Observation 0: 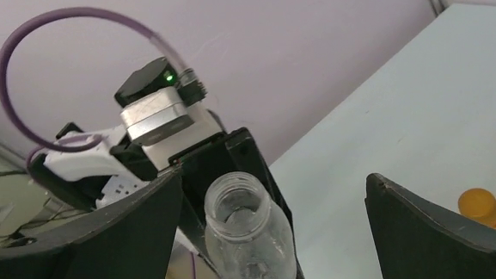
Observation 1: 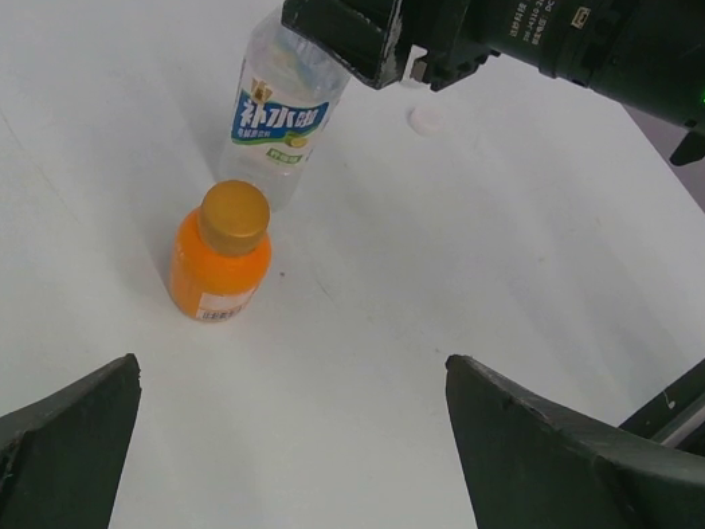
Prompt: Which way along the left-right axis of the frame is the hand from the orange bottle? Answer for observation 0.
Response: Left.

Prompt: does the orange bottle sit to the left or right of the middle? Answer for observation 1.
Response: Left.

